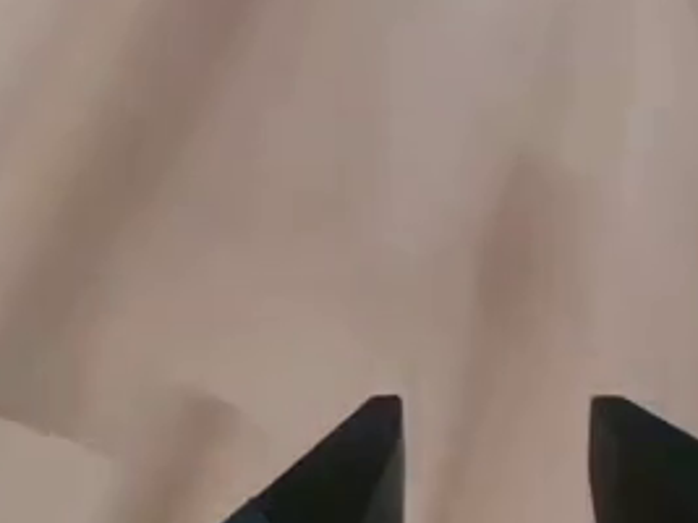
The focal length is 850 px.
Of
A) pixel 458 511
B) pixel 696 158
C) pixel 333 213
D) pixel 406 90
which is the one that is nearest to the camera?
pixel 458 511

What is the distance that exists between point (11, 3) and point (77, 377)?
0.12 metres

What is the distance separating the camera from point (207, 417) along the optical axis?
24.8cm

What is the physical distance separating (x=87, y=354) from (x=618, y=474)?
18.5 cm

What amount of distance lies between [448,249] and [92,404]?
5.08 inches

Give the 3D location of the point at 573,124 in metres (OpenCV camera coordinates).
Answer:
(0.093, -0.056, 0.343)

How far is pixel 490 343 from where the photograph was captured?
29.0cm

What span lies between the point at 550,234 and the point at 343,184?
0.273ft

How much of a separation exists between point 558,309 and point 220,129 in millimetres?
135

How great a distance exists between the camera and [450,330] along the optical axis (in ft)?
0.94

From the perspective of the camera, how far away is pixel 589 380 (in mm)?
298

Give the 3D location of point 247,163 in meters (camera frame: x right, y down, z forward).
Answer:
(-0.033, -0.032, 0.285)

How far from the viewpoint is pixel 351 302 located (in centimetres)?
27.8

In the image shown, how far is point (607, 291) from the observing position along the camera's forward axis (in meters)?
0.32

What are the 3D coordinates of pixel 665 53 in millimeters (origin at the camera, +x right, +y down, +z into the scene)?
(146, -96, 381)

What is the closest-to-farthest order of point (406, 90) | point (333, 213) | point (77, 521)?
point (77, 521) → point (333, 213) → point (406, 90)

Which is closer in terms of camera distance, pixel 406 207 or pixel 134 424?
pixel 134 424

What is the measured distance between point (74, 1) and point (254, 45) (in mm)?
59

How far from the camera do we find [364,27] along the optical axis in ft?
1.06

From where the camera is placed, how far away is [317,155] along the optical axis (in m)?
0.29

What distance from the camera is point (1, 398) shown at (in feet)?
0.76

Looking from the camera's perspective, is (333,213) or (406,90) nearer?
(333,213)
